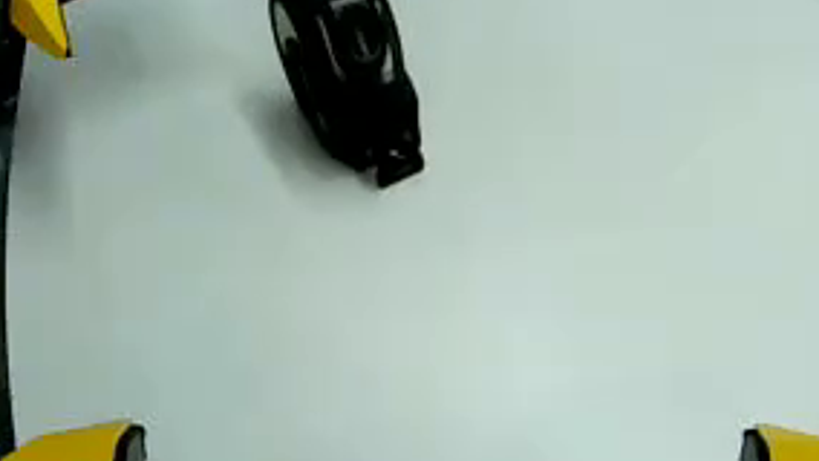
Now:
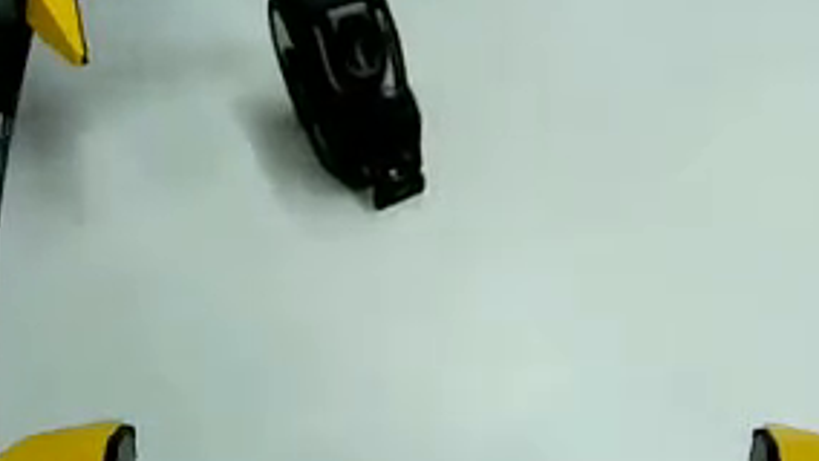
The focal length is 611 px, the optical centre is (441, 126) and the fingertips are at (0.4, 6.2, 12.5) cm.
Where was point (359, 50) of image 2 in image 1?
[360, 37]
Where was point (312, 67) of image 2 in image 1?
[316, 54]
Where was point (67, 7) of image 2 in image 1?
[51, 6]
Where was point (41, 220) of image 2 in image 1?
[46, 216]
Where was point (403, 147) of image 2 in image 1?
[403, 128]
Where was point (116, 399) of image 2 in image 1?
[124, 395]
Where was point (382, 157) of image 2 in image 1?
[383, 139]
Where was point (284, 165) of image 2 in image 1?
[285, 151]
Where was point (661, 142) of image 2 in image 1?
[648, 123]
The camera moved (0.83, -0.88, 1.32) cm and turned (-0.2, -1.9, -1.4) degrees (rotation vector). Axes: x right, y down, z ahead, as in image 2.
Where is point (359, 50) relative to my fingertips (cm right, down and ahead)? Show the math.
Same point in image 1: (360, 37)
Lens distortion: small
With the camera's turn undone = (360, 37) rotated by (0.2, 1.9, 1.4) degrees = (383, 33)
Disparity in x = 383 - 359 = 24 px
Pixels from centre = 383 - 441 = -58 px
Depth = (focal length · move right - pixels from centre · move ahead) / disparity = (611 · 0.83 - (-58) · 1.32) / 24 = (507.13 - (-76.56)) / 24 = 583.69 / 24 = 24.3 cm
Right of the camera = (x - centre x) · depth / focal length = (359 - 441) · 24.3 / 611 = -3.3 cm
Down from the camera = (y - centre y) · depth / focal length = (50 - 126) · 24.3 / 611 = -3.0 cm
From the fingertips = (right, down, depth) - fingertips = (-3.3, -3.0, 24.3) - (0.4, 6.2, 12.5) = (-3.7, -9.2, 11.8) cm
Between the fingers? no
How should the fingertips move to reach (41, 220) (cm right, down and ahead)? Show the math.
Same point in image 1: (46, 216)
Lens distortion: too large to triangulate
Depth by eye ≈ 26.3 cm
Right of the camera ≈ -20.5 cm
Down from the camera ≈ 4.8 cm
From the fingertips = (right, down, depth) - fingertips = (-20.5, 4.8, 26.3) - (0.4, 6.2, 12.5) = (-20.9, -1.4, 13.8) cm
Between the fingers? no
